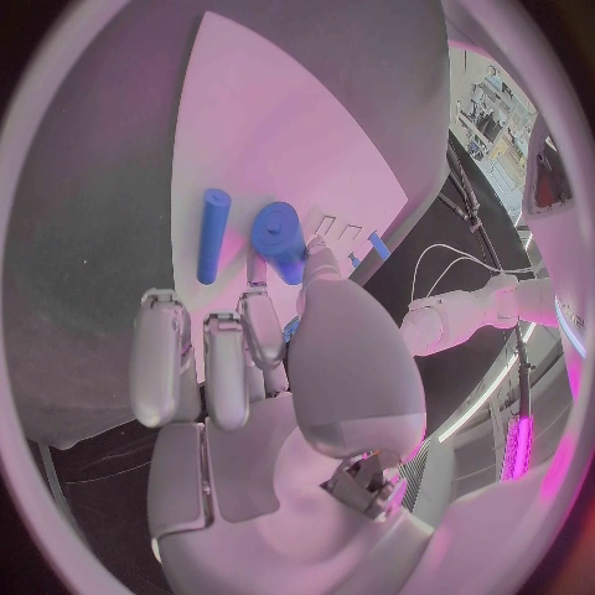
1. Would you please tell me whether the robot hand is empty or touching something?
Touching something
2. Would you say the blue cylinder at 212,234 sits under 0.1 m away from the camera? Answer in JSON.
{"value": true}
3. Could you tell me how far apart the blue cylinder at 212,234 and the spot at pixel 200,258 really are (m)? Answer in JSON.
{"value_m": 0.017}
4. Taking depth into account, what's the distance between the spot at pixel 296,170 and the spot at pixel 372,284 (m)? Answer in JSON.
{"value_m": 0.740}
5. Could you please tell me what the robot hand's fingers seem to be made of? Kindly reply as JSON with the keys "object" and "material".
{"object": "robot hand's fingers", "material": "hard plastic or metal"}
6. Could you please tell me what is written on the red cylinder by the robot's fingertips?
The cylinder there is blue, with no visible writing.
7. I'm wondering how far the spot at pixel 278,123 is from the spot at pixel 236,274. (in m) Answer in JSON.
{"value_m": 0.097}
